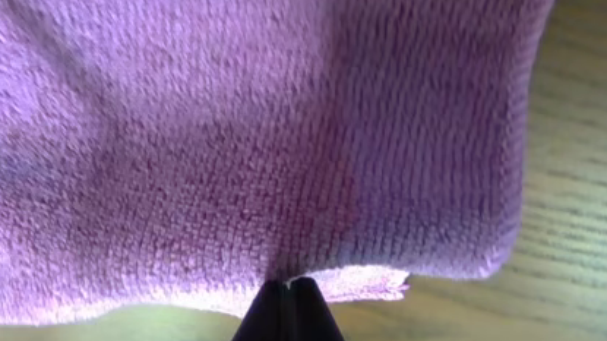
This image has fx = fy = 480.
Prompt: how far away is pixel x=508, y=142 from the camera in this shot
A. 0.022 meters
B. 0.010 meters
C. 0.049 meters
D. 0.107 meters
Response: D. 0.107 meters

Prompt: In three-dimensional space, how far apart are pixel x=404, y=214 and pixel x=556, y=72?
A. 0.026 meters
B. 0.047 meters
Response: B. 0.047 meters

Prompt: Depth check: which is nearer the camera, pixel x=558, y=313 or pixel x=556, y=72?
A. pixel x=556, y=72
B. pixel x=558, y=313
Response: A. pixel x=556, y=72

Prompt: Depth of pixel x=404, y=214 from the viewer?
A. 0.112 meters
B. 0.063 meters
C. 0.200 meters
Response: A. 0.112 meters

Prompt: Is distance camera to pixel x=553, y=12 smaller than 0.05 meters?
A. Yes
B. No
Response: B. No

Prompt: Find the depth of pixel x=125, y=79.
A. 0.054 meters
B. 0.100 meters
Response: B. 0.100 meters

